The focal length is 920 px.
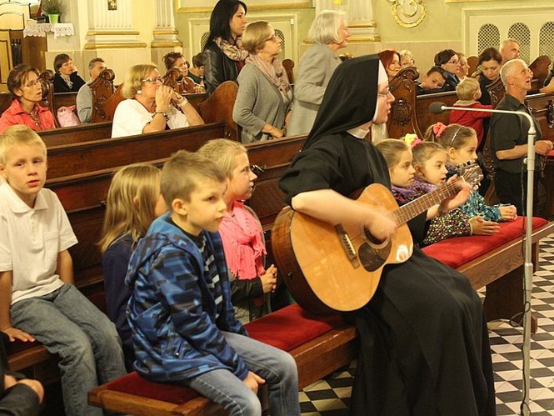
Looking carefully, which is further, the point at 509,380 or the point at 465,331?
the point at 509,380

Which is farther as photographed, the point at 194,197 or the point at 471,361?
the point at 471,361

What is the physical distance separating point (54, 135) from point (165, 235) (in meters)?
3.88

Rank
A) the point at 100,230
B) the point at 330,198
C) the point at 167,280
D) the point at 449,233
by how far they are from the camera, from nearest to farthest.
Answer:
the point at 167,280
the point at 330,198
the point at 100,230
the point at 449,233

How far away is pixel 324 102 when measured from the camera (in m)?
3.89

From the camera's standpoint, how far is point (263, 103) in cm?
639

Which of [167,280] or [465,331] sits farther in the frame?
[465,331]

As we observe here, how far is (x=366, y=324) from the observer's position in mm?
3804

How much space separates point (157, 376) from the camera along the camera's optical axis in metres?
3.10

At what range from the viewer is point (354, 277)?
3.69m

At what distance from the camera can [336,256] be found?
3634mm

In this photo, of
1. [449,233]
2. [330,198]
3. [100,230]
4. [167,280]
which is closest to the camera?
[167,280]

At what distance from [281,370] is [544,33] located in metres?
12.5

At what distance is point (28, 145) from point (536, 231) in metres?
3.16

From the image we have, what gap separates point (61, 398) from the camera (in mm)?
3853

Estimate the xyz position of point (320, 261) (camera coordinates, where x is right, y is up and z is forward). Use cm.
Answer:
(17, -21, 359)

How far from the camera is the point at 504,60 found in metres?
10.7

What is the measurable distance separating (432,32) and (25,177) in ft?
41.7

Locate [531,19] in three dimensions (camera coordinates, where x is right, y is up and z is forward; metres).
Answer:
(4.04, 2.98, 14.55)

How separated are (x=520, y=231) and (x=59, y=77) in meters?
7.39

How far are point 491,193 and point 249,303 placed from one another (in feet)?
15.7

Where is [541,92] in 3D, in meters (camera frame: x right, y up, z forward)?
(2.91, 1.27, 10.09)

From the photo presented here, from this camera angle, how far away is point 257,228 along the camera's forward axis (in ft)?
13.3
